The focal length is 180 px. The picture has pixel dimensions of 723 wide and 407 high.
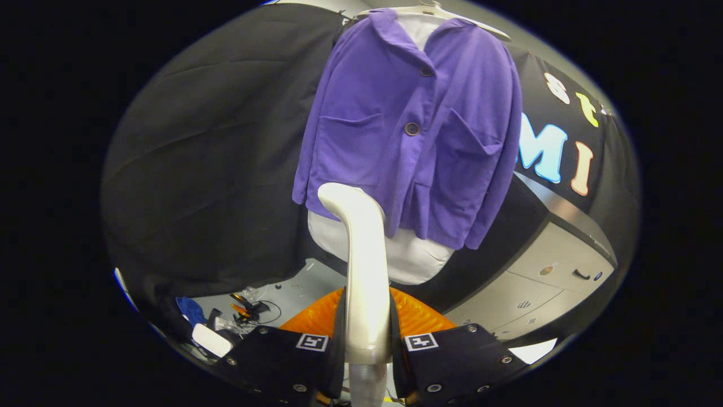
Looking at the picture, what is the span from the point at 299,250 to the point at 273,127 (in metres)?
0.881

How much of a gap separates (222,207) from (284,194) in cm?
33.9

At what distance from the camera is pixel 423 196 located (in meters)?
0.271

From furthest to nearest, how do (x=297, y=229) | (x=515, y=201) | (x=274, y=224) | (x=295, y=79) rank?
(x=297, y=229)
(x=274, y=224)
(x=295, y=79)
(x=515, y=201)

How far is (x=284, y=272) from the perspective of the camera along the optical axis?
3.819 ft

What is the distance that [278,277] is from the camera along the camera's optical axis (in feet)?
3.808

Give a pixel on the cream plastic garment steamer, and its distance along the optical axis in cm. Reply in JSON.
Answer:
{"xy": [361, 265], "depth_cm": 12.2}

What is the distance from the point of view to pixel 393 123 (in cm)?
26.4

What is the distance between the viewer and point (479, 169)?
9.42 inches

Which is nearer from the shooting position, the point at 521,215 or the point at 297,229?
the point at 521,215

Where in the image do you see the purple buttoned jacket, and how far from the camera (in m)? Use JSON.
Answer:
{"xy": [395, 129], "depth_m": 0.260}

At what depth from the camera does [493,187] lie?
10.40 inches

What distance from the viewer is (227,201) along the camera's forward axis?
689mm

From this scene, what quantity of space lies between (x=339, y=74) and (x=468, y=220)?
0.386 m

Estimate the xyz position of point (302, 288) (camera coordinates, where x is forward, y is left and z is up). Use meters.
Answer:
(1.134, 0.452, -0.623)

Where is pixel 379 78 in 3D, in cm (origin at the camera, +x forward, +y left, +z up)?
(23.5, -2.0, 25.4)

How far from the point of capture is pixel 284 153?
30.70 inches

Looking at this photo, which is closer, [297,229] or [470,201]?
[470,201]

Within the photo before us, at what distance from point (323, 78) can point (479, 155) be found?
1.130 feet
